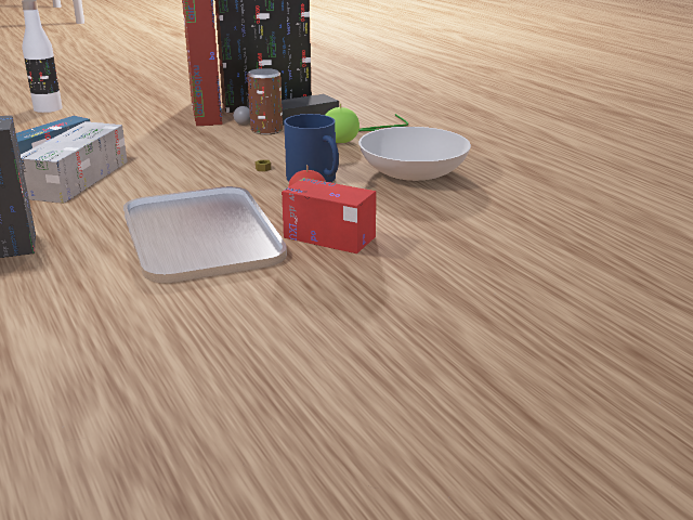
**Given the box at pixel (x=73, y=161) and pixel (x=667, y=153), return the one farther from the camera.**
pixel (x=667, y=153)

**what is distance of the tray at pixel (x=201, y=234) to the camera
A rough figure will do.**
117 centimeters

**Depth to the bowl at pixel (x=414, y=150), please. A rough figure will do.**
147 centimeters

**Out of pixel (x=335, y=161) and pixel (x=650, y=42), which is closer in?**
pixel (x=335, y=161)

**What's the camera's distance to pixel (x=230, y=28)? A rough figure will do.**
167 centimeters

